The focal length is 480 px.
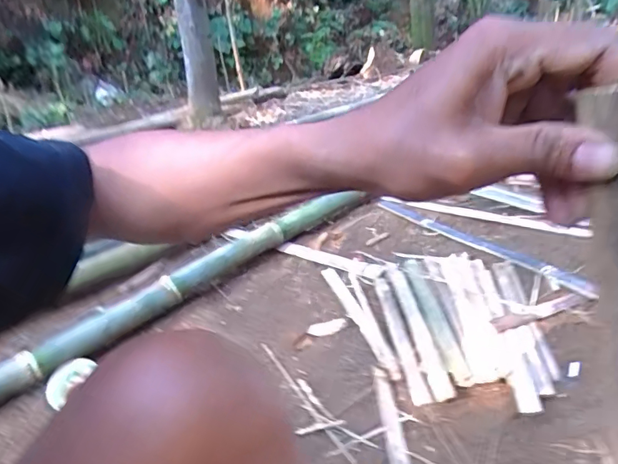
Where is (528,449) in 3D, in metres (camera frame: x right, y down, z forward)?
(0.347, 0.343, 0.746)

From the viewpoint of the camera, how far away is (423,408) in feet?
2.700

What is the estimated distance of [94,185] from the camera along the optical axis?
330 mm

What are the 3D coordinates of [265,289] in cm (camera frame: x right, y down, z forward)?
(-11.2, 14.9, 125.0)

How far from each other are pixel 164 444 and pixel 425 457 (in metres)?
0.578

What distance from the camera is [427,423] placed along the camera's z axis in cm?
80.1

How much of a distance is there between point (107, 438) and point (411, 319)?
82.3 centimetres

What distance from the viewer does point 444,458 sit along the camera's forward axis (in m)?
0.733

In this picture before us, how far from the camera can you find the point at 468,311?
1010mm

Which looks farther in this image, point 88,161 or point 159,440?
point 88,161

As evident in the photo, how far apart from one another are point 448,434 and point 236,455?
0.596 meters

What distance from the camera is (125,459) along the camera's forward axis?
0.267 metres

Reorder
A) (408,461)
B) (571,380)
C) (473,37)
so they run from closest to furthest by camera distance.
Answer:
(473,37)
(408,461)
(571,380)

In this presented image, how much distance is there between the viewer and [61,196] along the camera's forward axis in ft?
1.009

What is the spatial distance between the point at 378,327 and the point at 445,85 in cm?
86.8

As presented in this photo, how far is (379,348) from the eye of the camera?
38.00 inches

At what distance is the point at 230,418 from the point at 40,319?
3.614 ft

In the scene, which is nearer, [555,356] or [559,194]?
[559,194]

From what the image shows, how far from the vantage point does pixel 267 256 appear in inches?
54.01

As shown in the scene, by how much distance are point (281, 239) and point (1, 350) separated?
0.729 m

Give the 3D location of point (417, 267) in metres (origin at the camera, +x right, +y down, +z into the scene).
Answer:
(0.270, 0.089, 1.186)

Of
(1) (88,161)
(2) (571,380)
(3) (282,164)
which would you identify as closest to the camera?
(3) (282,164)

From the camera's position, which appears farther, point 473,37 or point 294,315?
point 294,315
